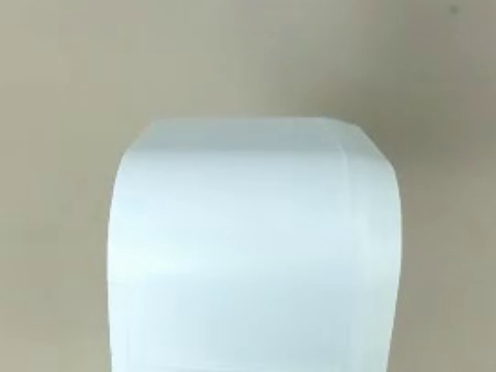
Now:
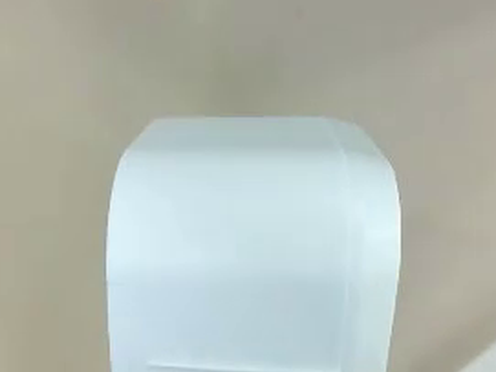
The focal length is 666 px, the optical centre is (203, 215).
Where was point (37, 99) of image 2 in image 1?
[72, 115]
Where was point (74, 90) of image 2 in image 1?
[121, 106]
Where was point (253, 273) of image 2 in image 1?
moved
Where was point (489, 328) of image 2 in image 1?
out of view
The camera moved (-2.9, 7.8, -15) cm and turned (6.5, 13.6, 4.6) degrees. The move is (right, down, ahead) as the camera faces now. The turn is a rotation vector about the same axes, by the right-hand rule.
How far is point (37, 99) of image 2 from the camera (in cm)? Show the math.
Match in image 1: (72, 115)
Lens distortion: too large to triangulate
Depth by eye ~ 46.7 cm
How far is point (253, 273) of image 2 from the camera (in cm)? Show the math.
Match in image 1: it moved, so can't triangulate
Depth by eye ~ 9.5 cm
